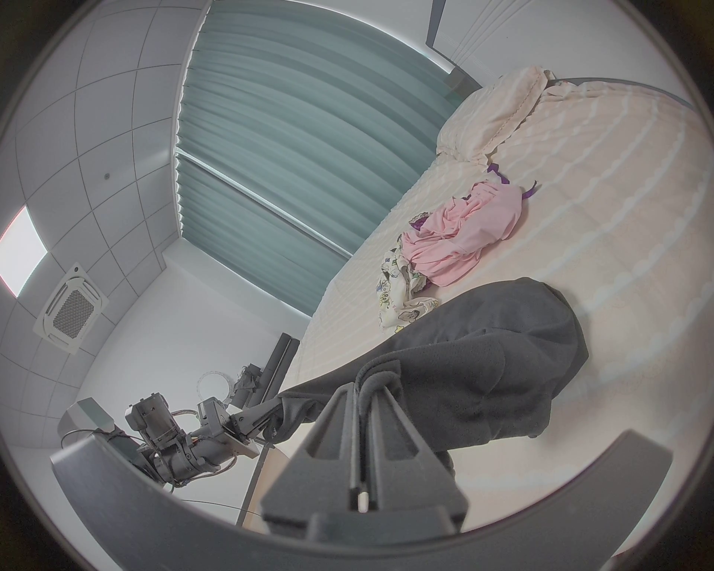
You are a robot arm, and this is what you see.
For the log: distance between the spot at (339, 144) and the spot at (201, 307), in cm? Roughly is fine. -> 289 cm
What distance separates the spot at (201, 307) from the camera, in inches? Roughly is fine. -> 96 in
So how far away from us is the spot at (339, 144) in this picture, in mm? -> 1321 mm
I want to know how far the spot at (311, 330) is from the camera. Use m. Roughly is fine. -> 1.44 m
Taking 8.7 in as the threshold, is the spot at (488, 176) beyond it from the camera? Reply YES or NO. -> YES
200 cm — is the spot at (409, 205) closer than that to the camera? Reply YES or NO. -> YES
